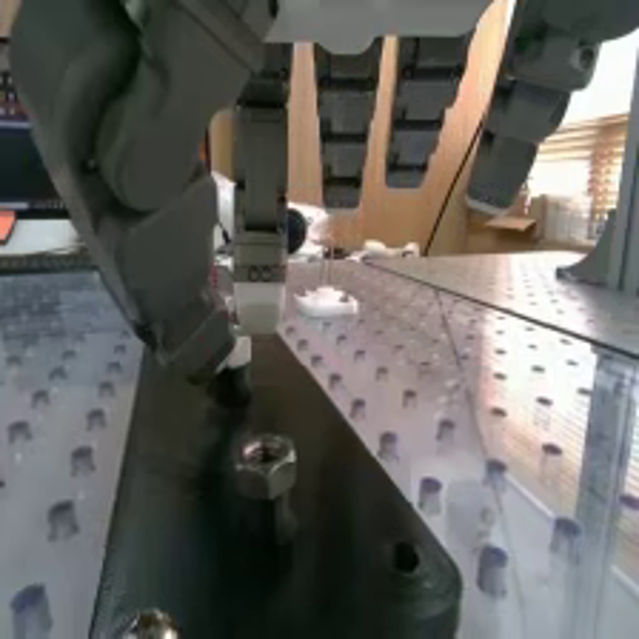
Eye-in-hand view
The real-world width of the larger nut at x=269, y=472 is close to 1.3 centimeters.
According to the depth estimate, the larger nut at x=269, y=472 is 8.1 centimeters from the camera.
